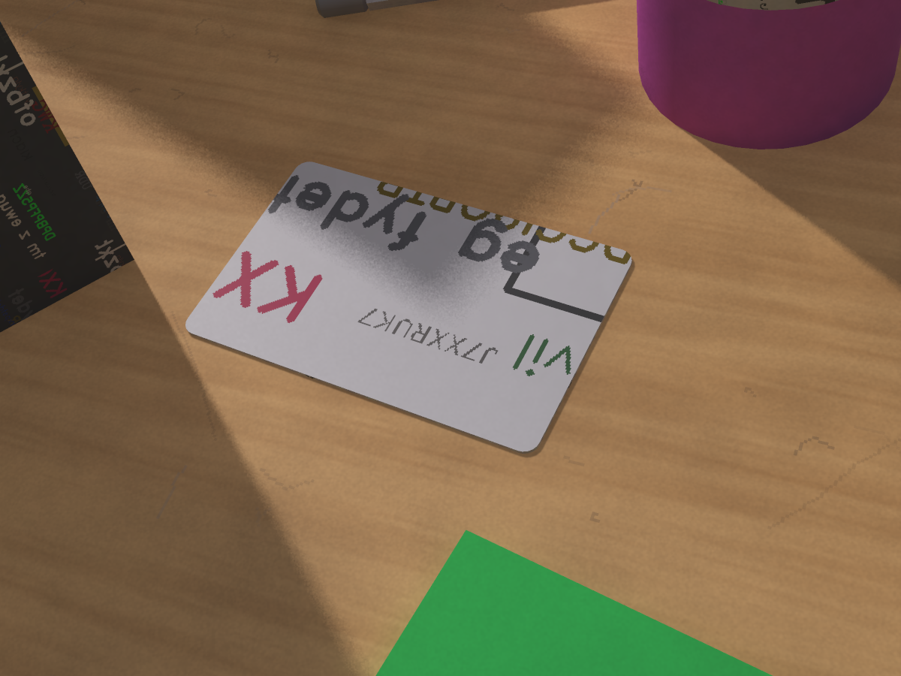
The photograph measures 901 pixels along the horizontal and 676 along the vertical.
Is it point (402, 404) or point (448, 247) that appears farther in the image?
point (448, 247)

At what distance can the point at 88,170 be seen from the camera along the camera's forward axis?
0.307 meters

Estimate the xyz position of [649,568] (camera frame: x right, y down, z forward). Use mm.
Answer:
(36, 42, 224)

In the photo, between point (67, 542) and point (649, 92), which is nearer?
point (67, 542)

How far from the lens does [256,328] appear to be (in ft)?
0.883

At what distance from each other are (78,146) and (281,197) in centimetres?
6.1

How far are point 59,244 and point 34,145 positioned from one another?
28 millimetres

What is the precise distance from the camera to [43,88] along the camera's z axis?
0.328 meters

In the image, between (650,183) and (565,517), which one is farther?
(650,183)

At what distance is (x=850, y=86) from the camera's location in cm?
26.7

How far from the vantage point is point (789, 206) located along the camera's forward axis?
0.268 meters

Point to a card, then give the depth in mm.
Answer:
[415, 303], 267 mm

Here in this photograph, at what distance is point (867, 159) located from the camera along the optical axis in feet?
0.894

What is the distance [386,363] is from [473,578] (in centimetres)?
5.5

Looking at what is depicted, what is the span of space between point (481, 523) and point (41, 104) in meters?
0.120

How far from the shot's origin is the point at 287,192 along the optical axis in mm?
291

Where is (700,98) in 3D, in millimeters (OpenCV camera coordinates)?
(56, -53, 274)

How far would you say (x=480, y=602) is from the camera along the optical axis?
22.1 cm
